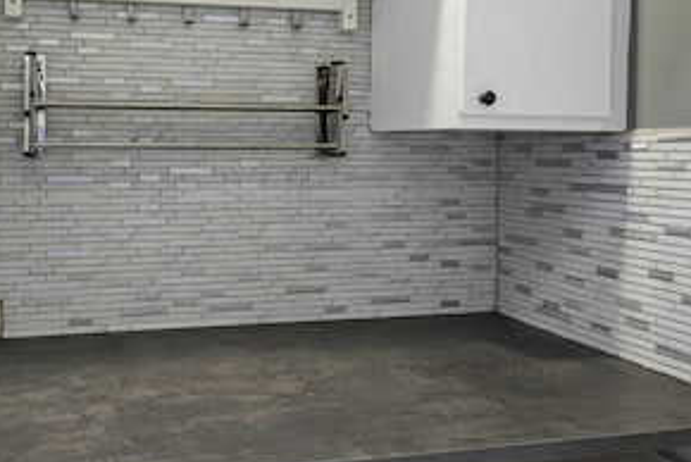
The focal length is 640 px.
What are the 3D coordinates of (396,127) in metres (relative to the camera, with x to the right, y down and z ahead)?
(0.12, -0.27, 1.66)

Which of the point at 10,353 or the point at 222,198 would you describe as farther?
the point at 222,198

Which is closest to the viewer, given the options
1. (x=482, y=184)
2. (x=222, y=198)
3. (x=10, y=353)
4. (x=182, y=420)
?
(x=182, y=420)

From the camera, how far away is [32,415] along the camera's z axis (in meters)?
1.06

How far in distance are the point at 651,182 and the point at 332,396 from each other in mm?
838

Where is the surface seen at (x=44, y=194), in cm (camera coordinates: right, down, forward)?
(-74, -9, 145)

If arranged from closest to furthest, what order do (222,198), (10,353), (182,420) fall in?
(182,420) → (10,353) → (222,198)

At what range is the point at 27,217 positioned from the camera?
144 centimetres

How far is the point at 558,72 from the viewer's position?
1488 mm

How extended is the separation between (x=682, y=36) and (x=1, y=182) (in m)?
1.53

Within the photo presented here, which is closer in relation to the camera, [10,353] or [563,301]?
[10,353]

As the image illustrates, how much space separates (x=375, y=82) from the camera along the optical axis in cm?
175

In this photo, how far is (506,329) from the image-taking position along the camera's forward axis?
185 cm

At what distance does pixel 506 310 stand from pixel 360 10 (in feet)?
3.10

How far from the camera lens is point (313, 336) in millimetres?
1660

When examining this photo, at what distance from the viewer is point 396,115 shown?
1641mm

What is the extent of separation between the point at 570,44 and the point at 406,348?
0.78 meters

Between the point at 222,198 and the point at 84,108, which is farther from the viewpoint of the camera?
the point at 222,198

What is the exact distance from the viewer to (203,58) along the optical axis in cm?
158

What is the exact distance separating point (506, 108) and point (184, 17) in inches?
31.1

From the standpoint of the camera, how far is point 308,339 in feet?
5.37

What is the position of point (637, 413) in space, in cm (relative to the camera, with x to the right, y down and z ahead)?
(49, 31, 130)

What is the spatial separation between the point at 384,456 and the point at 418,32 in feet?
3.13
